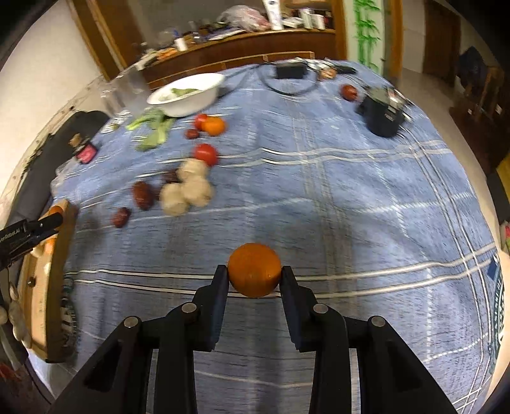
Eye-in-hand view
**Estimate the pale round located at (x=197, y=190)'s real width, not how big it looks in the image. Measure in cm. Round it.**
3 cm

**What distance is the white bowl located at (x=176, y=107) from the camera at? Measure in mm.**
288 mm

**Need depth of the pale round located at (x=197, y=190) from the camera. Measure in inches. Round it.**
8 in

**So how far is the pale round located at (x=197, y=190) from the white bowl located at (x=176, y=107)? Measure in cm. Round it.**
21 cm

